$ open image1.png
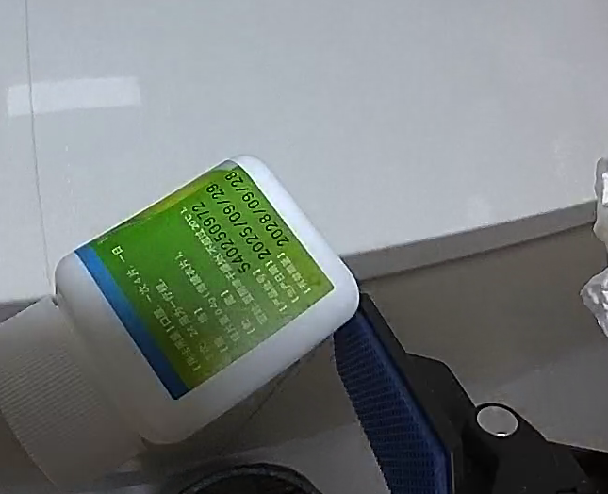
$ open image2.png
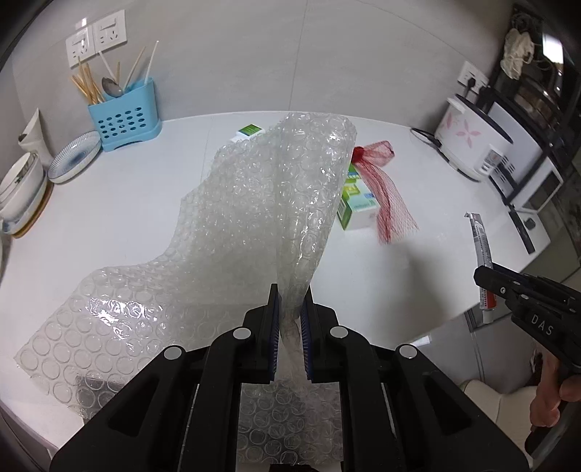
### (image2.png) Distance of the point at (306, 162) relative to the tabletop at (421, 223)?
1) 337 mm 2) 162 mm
1) 337 mm

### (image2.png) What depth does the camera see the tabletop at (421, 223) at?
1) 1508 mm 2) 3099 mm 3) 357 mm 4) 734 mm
3) 357 mm

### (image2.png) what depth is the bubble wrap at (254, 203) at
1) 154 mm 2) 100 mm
1) 154 mm

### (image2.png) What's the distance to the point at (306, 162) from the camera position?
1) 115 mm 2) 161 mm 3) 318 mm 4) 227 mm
1) 115 mm

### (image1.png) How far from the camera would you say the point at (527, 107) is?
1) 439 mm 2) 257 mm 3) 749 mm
1) 439 mm

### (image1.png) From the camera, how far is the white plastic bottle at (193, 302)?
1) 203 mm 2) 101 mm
2) 101 mm

